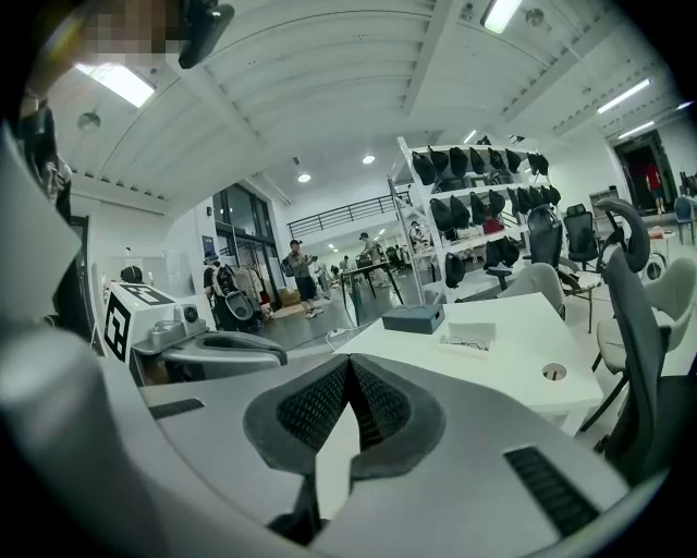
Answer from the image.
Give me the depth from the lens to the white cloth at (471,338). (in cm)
The depth is 45.7 cm.
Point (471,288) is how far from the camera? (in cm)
Close to 120.0 cm.
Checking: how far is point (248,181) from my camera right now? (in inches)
181.8 in.
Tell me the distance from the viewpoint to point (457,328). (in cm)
The camera is 49.8 cm from point (457,328).
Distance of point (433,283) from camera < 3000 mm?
Yep.
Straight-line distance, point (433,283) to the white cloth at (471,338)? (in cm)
Around 140.2 cm, point to point.
